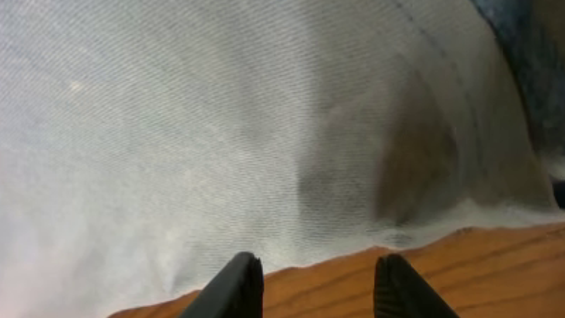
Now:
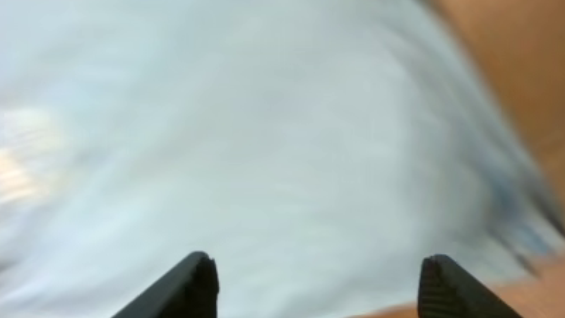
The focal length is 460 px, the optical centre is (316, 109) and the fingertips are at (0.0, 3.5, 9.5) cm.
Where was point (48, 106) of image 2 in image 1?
out of view
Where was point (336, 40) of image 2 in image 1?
out of view
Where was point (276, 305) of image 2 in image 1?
[177, 254]
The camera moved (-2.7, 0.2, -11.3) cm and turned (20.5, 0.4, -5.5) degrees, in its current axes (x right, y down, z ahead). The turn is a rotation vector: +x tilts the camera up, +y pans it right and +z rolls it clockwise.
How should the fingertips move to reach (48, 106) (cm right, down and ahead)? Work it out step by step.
In image 1: out of view, so can't triangulate
Estimated depth ≈ 27.5 cm
Right of the camera = (x − centre x) × depth ÷ focal length = (48 − 316) × 27.5 ÷ 460 = -16.0 cm
Down from the camera = (y − centre y) × depth ÷ focal length = (106 − 109) × 27.5 ÷ 460 = -0.2 cm
From the fingertips = (right, down, depth) − fingertips = (-16.0, -0.2, 27.5) − (0.0, 3.5, 9.5) = (-16.0, -3.7, 18.0) cm
Between the fingers? no
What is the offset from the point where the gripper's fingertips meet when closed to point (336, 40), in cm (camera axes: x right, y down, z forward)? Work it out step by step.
In image 1: out of view, so can't triangulate
Estimated depth ≈ 19.5 cm
Right of the camera = (x − centre x) × depth ÷ focal length = (336 − 316) × 19.5 ÷ 460 = 0.8 cm
Down from the camera = (y − centre y) × depth ÷ focal length = (40 − 109) × 19.5 ÷ 460 = -2.9 cm
From the fingertips = (right, down, depth) − fingertips = (0.8, -2.9, 19.5) − (0.0, 3.5, 9.5) = (0.8, -6.4, 10.0) cm
Between the fingers? no
